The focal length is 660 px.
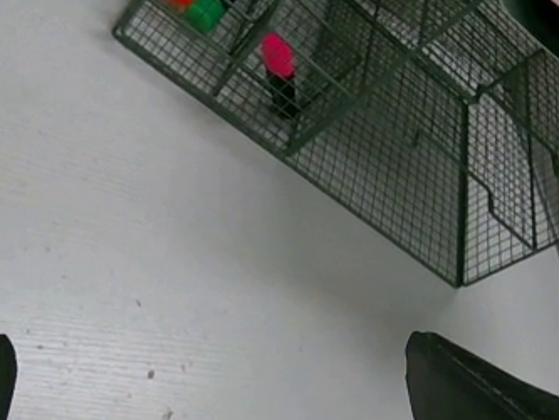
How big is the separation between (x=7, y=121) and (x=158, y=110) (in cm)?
12.3

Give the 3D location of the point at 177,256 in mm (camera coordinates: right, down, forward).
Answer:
(-71, 32, 449)

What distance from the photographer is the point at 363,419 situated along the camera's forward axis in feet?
1.592

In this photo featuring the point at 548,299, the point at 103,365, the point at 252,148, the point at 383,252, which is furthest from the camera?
the point at 548,299

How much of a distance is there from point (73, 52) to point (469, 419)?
17.24 inches

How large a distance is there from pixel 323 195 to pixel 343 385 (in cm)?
17.2

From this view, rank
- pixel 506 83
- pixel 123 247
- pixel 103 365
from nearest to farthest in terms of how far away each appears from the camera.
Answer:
pixel 103 365, pixel 123 247, pixel 506 83

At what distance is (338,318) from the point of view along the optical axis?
0.521m

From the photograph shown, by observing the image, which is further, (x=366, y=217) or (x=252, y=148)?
(x=366, y=217)

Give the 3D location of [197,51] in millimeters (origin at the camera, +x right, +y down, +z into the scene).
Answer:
(-70, -133, 565)

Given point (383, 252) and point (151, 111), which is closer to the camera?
point (151, 111)

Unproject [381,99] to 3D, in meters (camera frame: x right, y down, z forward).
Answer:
(0.108, -0.116, 0.726)

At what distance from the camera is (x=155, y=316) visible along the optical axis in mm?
414

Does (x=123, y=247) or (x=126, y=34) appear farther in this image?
(x=126, y=34)

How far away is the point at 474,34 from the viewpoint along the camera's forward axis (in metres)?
0.841

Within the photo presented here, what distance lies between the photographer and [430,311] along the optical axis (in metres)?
0.603

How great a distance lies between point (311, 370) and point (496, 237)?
34.8 cm

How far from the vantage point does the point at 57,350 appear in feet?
1.187

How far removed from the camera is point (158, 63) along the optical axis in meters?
0.523

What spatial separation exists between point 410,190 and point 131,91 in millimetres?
309

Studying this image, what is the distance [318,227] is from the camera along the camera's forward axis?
0.558m

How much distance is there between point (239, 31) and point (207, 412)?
1.141 ft

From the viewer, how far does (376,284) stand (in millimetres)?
572
